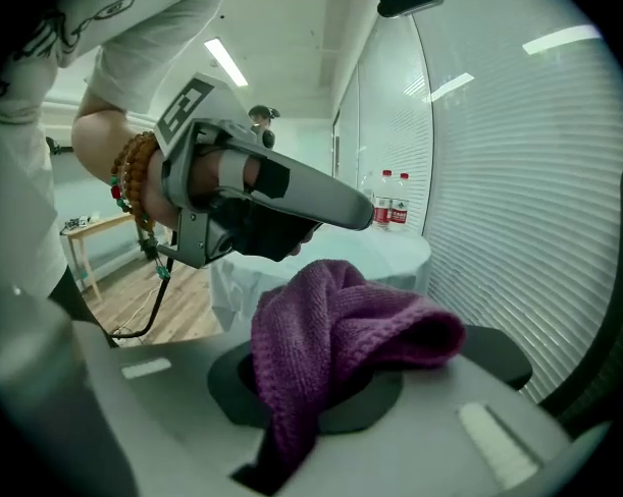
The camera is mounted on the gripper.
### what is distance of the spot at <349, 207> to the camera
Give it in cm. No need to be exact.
9 centimetres.

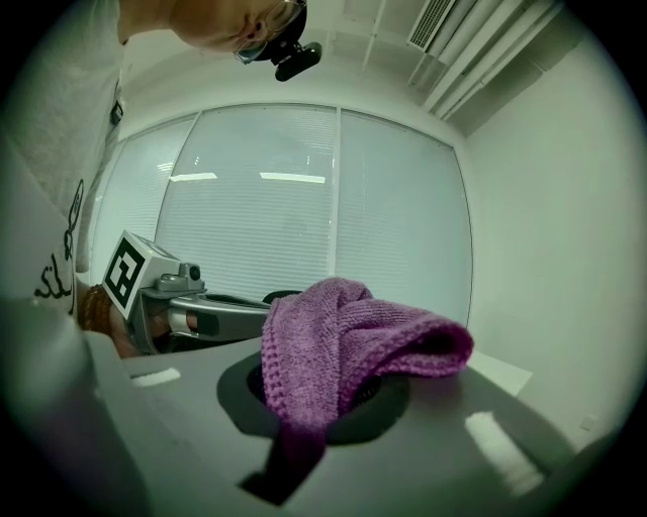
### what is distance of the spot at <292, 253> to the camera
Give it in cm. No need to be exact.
75 centimetres.

